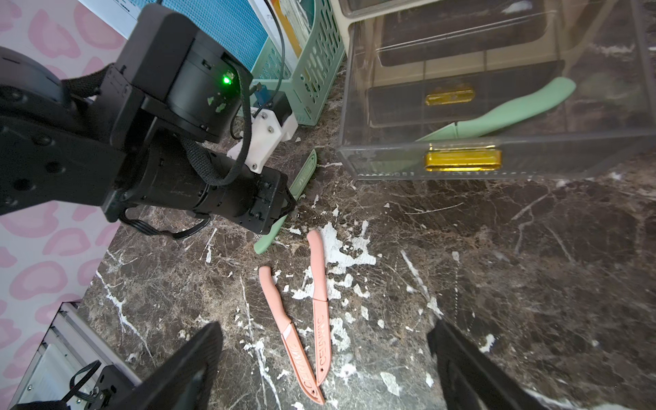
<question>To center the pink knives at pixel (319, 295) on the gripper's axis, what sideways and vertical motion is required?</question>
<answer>Left 10 mm / down 139 mm.</answer>
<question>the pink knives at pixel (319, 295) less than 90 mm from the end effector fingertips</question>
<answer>No.</answer>
